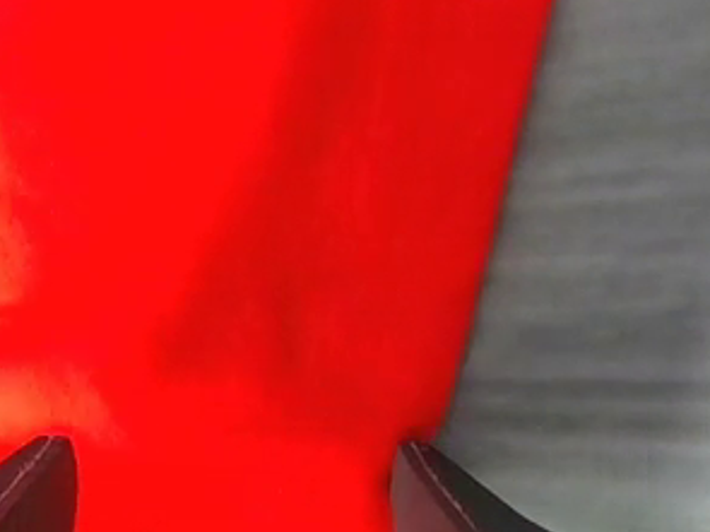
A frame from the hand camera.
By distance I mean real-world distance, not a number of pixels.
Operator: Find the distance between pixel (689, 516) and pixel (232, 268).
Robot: 7.6 cm
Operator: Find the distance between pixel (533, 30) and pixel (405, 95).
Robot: 1.8 cm
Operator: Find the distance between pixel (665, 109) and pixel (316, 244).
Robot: 5.1 cm
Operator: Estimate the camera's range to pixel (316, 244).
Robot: 14.3 cm
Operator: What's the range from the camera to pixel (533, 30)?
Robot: 12.4 cm
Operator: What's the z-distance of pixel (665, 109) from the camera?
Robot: 12.2 cm
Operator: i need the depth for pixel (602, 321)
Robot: 13.3 cm
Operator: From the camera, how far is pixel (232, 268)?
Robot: 14.8 cm
